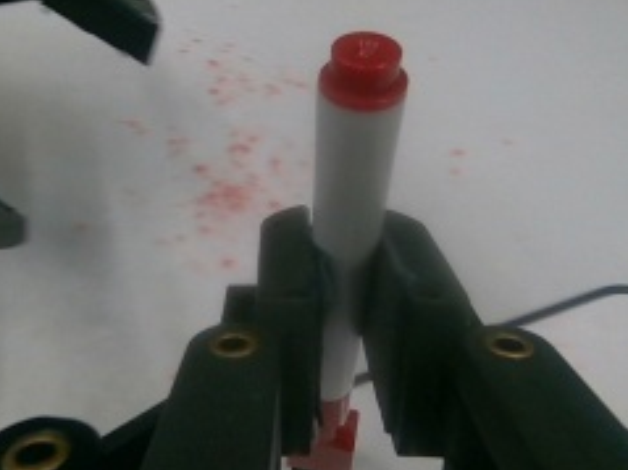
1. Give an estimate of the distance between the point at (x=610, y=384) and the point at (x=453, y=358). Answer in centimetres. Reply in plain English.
About 12.2 centimeters.
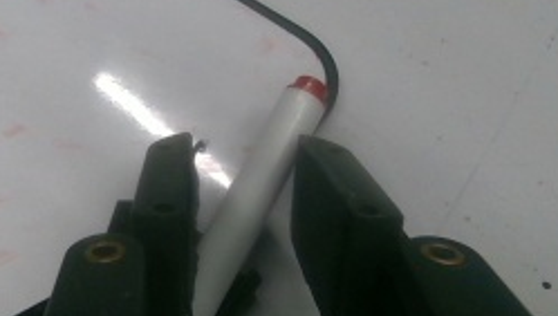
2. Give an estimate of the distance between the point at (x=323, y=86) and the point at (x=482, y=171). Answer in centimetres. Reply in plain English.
About 4.7 centimeters.
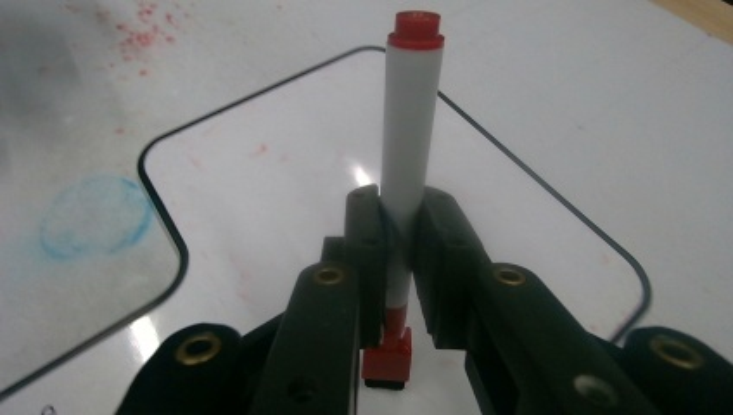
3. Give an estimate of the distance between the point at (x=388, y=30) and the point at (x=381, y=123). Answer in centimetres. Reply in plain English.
About 8.6 centimeters.
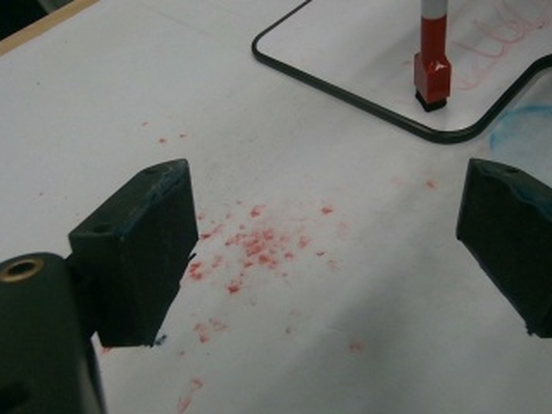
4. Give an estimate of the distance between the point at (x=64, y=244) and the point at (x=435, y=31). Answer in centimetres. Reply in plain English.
About 19.6 centimeters.
